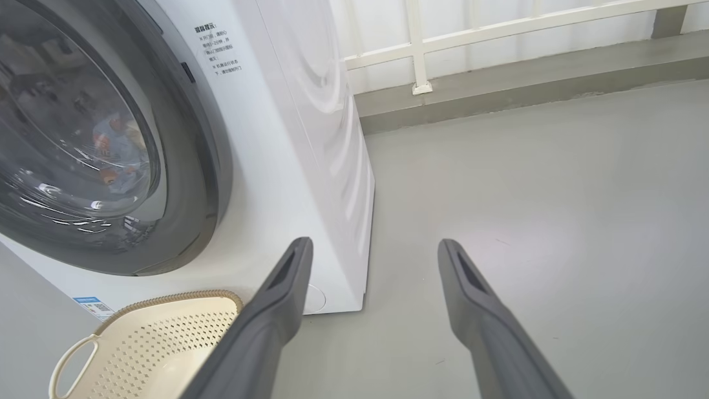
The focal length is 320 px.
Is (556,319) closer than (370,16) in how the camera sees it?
Yes

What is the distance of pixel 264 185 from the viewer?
387 mm

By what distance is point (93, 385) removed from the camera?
48.9 centimetres

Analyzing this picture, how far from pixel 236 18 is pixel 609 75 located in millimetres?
1093

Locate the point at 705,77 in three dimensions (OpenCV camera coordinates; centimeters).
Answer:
(102.4, -35.5, 82.5)

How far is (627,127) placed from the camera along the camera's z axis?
0.759m

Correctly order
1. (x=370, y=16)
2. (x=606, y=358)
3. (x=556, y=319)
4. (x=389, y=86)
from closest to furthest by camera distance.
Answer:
1. (x=606, y=358)
2. (x=556, y=319)
3. (x=370, y=16)
4. (x=389, y=86)

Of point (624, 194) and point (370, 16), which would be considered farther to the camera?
point (370, 16)

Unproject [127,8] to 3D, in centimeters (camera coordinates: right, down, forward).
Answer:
(-18.6, -15.7, 25.3)

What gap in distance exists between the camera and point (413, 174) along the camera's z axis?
2.765 feet

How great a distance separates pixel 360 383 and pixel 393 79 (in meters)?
0.955

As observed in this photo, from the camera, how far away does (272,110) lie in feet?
1.073

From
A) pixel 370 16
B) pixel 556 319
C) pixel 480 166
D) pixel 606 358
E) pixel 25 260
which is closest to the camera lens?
pixel 606 358

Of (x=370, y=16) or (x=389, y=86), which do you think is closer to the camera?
(x=370, y=16)

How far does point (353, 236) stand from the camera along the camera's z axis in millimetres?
557

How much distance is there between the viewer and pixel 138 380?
553mm

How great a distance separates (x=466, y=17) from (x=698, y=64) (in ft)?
2.231

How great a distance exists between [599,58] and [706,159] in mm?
525

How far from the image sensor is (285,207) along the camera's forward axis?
406 mm

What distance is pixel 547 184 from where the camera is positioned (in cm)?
67.5

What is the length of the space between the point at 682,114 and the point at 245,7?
3.395ft

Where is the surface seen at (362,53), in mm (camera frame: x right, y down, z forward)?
(29, -482, 1026)

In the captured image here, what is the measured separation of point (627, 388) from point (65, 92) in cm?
80.5
